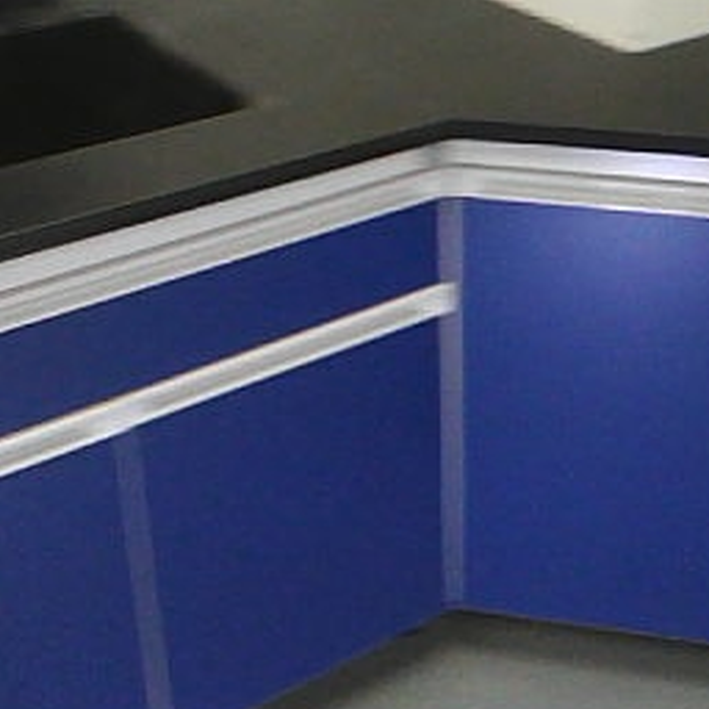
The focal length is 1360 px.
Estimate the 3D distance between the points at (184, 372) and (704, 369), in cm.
56.3
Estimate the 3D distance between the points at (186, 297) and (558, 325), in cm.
41.2
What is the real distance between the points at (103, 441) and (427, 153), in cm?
44.3
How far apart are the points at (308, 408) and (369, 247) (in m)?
0.191
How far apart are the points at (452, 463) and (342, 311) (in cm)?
24.8
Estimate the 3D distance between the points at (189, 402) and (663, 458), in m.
0.543
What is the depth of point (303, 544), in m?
1.576
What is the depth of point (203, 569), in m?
1.494
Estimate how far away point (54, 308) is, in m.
1.267
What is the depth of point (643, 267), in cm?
145.9
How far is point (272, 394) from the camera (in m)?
1.463
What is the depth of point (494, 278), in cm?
149.1
